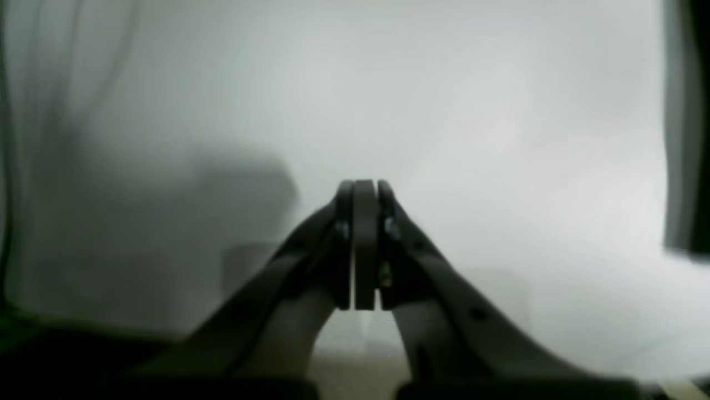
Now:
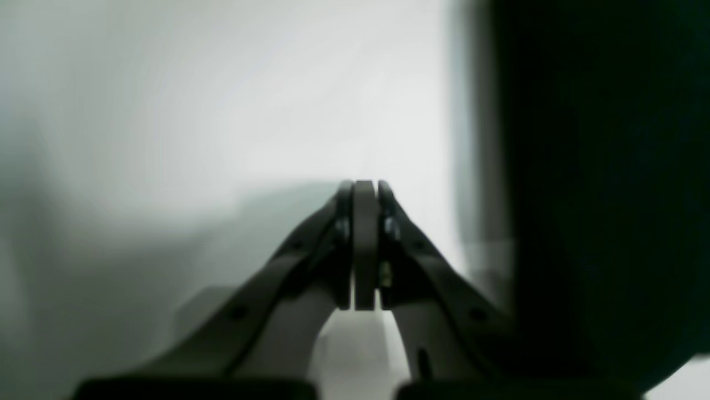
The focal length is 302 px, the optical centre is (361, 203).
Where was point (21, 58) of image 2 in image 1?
out of view
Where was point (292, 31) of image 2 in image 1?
out of view
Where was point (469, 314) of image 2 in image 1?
on the gripper
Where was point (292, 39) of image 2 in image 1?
out of view
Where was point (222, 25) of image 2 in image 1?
out of view
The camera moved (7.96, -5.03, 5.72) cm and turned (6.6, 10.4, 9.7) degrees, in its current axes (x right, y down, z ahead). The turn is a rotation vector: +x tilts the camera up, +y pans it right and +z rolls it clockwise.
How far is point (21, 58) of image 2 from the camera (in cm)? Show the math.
Same point in image 1: out of view, so can't triangulate
Depth by eye ≈ 11.7 cm
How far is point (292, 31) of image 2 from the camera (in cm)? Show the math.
Same point in image 1: out of view, so can't triangulate
Depth by eye ≈ 12.4 cm
